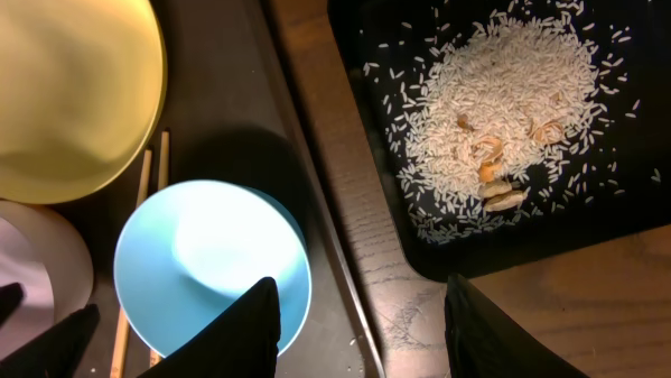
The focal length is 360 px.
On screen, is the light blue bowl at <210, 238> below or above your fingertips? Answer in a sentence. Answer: The light blue bowl at <210, 238> appears above the fingertips in the camera image.
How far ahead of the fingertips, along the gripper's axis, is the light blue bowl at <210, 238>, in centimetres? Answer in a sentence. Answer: The light blue bowl at <210, 238> lies ahead of the gripper tips, along the gripper axis, by 14.2 cm.
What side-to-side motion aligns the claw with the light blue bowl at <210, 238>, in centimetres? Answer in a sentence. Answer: The lateral move that lines the hand up with the light blue bowl at <210, 238> is 10.4 cm left.
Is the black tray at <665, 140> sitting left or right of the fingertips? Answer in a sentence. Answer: The side of the gripper that the black tray at <665, 140> is on is the right.
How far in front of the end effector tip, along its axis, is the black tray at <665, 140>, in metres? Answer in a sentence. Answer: Looking down the gripper's axis, the fingertips are behind the black tray at <665, 140> by 0.147 m.
